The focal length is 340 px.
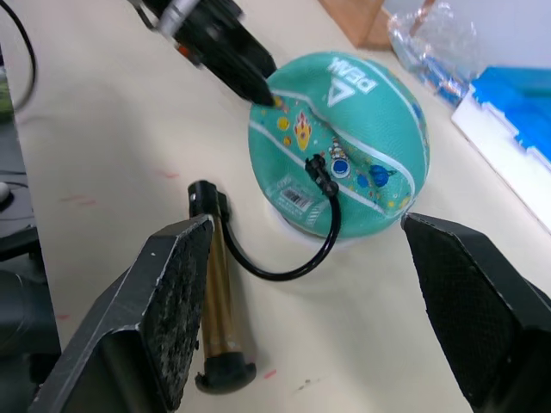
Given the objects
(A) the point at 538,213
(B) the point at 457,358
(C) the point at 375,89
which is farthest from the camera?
(A) the point at 538,213

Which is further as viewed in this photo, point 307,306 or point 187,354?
point 307,306

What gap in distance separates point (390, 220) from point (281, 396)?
0.545 feet

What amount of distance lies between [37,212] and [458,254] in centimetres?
36.0

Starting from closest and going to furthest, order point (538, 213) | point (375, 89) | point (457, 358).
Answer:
point (457, 358), point (375, 89), point (538, 213)

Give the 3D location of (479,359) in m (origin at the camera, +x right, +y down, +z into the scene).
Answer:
(0.041, 0.031, 0.068)

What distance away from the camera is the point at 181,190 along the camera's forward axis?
1.205 feet

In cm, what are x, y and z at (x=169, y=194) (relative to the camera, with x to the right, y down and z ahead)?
(-11.4, -1.0, 36.0)

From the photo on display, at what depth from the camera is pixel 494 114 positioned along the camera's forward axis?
19.76 inches

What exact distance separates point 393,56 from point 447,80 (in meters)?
0.131

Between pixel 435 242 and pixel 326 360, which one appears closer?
pixel 435 242

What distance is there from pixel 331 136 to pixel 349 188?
0.045m

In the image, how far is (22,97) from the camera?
1.290 feet

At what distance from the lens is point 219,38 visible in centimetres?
25.8

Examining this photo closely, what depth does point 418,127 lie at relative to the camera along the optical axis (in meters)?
0.262

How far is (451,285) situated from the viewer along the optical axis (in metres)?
0.076

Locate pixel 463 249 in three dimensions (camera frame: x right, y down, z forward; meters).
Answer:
(0.040, 0.010, 0.072)

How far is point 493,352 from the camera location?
6.3 cm

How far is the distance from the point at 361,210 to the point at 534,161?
13.35 inches

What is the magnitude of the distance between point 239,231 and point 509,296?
0.304 m

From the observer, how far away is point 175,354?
0.070 m

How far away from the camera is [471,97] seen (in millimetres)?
534

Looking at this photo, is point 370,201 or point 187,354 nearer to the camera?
point 187,354
